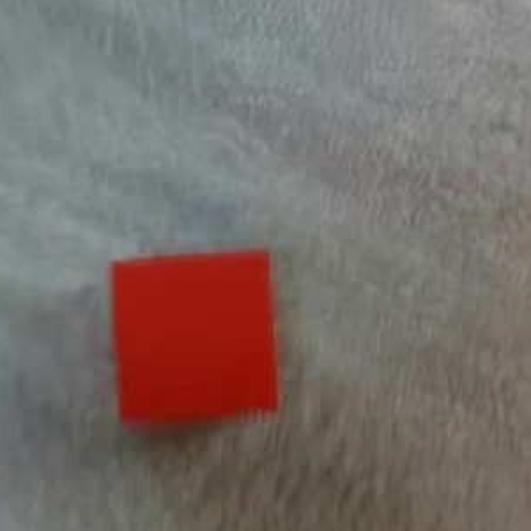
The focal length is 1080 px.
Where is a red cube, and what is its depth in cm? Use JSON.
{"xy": [195, 333], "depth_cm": 26.7}
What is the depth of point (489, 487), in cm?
30.3
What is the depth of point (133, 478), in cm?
30.3
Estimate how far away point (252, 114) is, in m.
0.305
